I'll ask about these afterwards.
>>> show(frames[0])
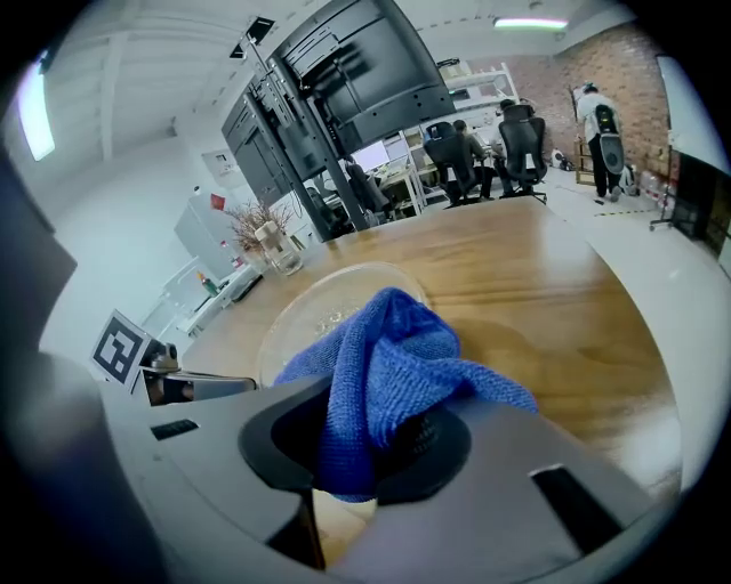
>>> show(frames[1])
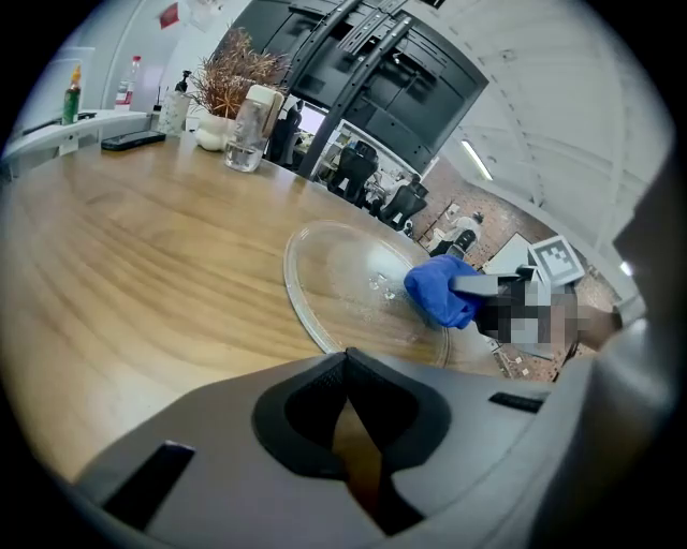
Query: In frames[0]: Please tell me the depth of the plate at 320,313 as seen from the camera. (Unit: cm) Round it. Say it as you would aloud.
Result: Twenty-five centimetres.
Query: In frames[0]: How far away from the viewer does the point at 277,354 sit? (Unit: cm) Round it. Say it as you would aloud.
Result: Twenty-three centimetres.
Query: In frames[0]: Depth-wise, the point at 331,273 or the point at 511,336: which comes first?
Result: The point at 511,336.
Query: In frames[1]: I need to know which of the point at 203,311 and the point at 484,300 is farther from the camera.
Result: The point at 484,300.
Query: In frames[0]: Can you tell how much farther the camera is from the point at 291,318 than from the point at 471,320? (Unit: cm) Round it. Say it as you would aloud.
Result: Fourteen centimetres.
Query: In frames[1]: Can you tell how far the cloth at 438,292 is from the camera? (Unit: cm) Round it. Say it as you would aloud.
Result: Twenty centimetres.
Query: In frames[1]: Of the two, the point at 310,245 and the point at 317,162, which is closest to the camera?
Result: The point at 310,245.
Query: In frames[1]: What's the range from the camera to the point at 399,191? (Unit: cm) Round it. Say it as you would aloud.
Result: Two hundred two centimetres.
